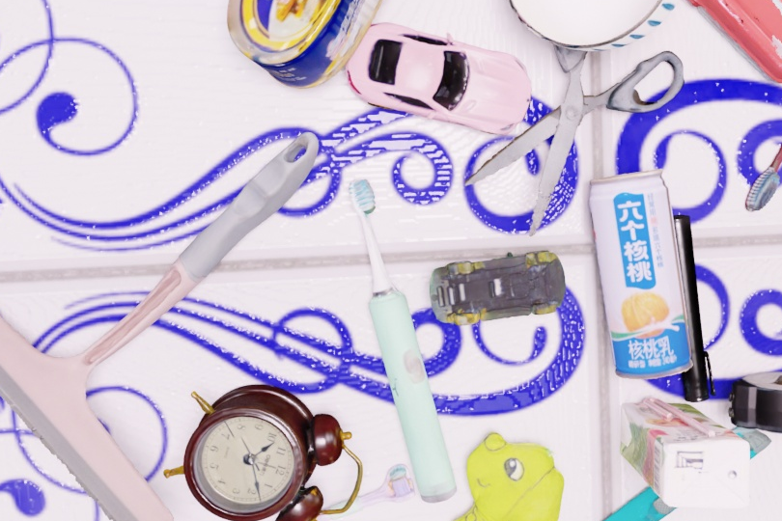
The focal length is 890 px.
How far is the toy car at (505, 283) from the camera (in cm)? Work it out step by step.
Edges: (430, 298), (565, 279)
Physical size: about 9.1 cm
Apparent size = sqrt((565 - 430)^2 + (298 - 279)^2) = 136 px
Depth = focal length * physical size / apparent size = 890 * 9.1 / 136 = 59.6 cm
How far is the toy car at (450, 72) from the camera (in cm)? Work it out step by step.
Edges: (351, 57), (529, 103)
Physical size: about 11.9 cm
Apparent size = sqrt((529 - 351)^2 + (103 - 57)^2) = 184 px
Depth = focal length * physical size / apparent size = 890 * 11.9 / 184 = 57.6 cm
